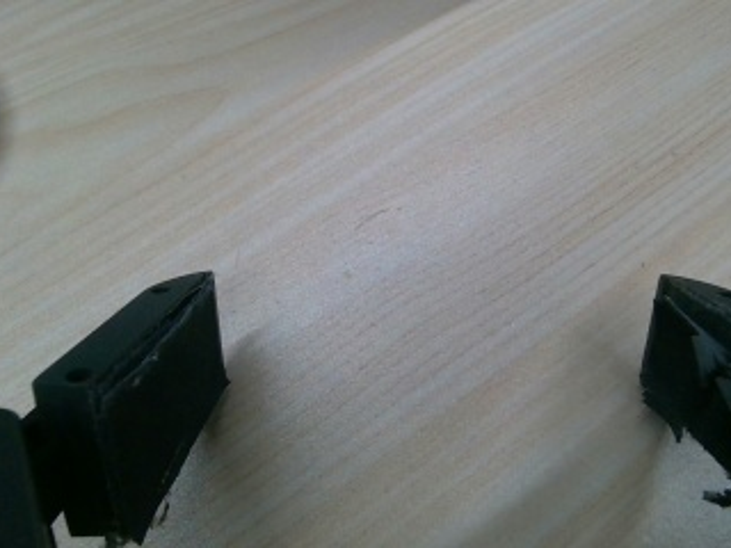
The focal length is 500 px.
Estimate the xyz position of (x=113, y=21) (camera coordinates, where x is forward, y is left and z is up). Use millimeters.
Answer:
(155, 77, 78)

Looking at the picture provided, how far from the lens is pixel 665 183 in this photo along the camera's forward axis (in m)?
0.119

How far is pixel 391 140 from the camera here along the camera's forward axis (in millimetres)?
129

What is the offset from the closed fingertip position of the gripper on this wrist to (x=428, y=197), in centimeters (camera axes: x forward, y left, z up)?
(0.7, 0.0, 2.6)

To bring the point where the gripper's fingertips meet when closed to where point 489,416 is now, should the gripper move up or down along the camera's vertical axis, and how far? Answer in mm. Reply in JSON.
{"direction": "down", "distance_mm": 20}

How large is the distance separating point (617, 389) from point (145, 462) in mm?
85

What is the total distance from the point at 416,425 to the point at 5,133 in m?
0.131

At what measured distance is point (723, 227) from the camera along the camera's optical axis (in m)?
0.113

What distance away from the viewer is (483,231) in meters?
0.115

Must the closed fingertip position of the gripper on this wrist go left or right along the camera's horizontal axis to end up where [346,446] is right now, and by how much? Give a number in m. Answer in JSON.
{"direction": "left", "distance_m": 0.019}

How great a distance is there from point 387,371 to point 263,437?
0.027 metres

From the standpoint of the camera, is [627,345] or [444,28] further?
[444,28]

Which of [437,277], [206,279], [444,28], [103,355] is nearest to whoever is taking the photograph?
[103,355]

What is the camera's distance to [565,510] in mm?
87

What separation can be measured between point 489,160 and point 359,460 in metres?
0.078

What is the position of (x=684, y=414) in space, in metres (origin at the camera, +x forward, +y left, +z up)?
(0.076, -0.051, -0.022)

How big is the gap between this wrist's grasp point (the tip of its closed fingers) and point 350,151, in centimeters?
4.5

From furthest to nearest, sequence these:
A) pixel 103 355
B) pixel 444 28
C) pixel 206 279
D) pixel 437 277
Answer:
pixel 444 28 → pixel 437 277 → pixel 206 279 → pixel 103 355

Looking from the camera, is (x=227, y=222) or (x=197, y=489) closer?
(x=197, y=489)

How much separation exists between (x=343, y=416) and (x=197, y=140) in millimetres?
82

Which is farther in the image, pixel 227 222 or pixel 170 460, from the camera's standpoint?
pixel 227 222

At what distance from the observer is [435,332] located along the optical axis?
10.4 centimetres

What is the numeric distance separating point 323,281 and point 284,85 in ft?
0.207

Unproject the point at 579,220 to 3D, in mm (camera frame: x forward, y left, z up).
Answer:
(115, -51, 13)

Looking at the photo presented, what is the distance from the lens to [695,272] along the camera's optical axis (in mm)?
107

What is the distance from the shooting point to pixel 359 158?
12.6 cm

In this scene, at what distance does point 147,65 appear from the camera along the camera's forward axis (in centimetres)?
14.5
